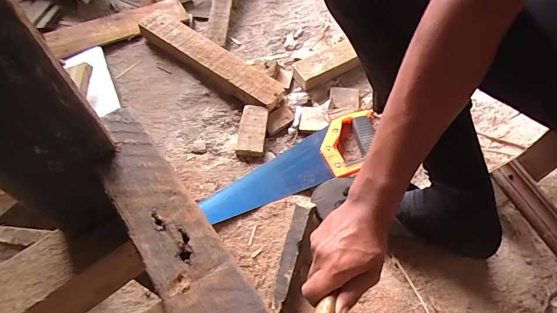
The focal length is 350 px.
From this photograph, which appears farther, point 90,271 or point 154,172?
point 90,271

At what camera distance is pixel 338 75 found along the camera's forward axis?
30.01 inches

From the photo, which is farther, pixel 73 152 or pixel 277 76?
pixel 277 76

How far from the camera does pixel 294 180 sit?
0.61 metres

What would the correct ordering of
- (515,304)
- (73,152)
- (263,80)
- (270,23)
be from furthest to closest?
(270,23) → (263,80) → (515,304) → (73,152)

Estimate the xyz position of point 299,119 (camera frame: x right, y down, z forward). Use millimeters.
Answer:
(42, -75, 713)

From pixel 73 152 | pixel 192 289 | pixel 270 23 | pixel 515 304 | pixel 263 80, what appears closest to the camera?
pixel 192 289

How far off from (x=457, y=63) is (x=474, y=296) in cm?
38.9

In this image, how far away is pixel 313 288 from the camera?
1.181ft

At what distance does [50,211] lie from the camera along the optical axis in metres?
0.21

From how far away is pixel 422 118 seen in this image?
13.80 inches

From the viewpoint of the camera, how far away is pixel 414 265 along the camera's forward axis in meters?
0.56

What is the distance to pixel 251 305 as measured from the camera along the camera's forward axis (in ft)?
0.53

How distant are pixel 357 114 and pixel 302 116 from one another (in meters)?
0.11

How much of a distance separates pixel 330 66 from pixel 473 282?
1.556 ft

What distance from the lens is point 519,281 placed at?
1.782 feet

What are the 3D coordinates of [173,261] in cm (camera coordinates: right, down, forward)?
(-5.2, 5.2, 17.3)

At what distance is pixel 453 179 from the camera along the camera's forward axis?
0.48m

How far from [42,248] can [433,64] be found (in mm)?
346

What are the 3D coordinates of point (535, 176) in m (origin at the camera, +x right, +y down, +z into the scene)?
(0.382, 0.030, 0.521)

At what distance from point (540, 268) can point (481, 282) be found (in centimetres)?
9.6

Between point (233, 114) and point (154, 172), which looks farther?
point (233, 114)

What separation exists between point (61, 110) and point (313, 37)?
0.74 meters
